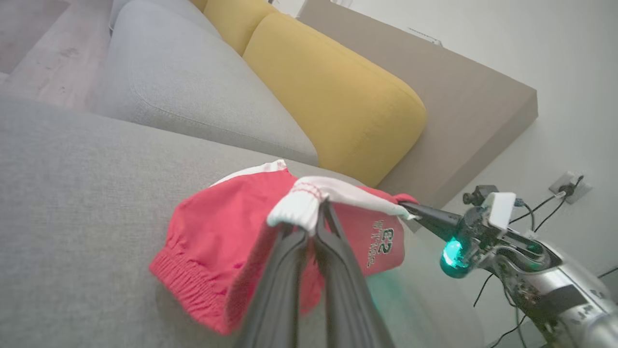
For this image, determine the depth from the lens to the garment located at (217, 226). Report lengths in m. 0.226 meters
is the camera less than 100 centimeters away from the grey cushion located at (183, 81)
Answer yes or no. yes
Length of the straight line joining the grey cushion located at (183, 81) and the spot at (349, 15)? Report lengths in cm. 115.3 centimeters
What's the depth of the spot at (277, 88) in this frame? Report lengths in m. 1.127 meters
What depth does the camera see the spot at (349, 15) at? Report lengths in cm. 130.1 centimeters
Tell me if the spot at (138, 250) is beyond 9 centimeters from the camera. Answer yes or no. yes
